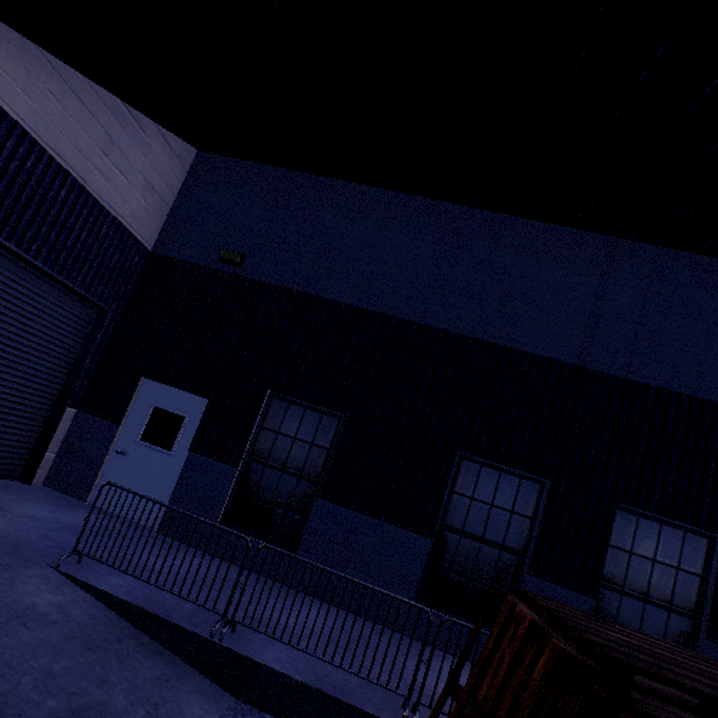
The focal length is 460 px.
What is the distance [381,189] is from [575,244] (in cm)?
377

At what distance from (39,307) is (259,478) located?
4.65 metres

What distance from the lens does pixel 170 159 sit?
30.8 feet

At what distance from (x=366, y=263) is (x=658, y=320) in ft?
16.8

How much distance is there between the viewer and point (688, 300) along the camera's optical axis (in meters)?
7.94

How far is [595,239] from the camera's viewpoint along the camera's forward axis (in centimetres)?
847

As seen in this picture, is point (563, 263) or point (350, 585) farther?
point (563, 263)

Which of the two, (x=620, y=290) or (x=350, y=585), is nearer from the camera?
(x=350, y=585)

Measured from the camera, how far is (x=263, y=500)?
781 cm

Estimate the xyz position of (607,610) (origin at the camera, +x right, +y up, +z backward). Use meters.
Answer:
(3.74, -3.80, -6.76)

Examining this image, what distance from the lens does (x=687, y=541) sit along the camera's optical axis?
22.8 feet

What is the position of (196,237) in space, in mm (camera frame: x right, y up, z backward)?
(-3348, 2458, -9455)

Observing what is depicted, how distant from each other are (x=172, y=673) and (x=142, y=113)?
28.7 ft

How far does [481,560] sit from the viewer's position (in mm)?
7153

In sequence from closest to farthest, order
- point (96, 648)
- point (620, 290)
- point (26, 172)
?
point (96, 648)
point (26, 172)
point (620, 290)

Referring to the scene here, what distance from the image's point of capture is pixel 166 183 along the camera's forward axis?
9.45 meters

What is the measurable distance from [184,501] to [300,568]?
2.37 metres

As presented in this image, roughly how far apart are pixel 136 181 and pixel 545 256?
766 cm

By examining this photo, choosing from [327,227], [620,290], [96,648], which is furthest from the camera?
[327,227]

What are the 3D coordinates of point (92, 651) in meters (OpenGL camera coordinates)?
(-2.35, -2.57, -3.76)

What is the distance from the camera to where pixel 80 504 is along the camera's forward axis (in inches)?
306

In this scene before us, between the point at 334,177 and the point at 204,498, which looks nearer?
the point at 204,498

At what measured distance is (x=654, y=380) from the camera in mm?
7592
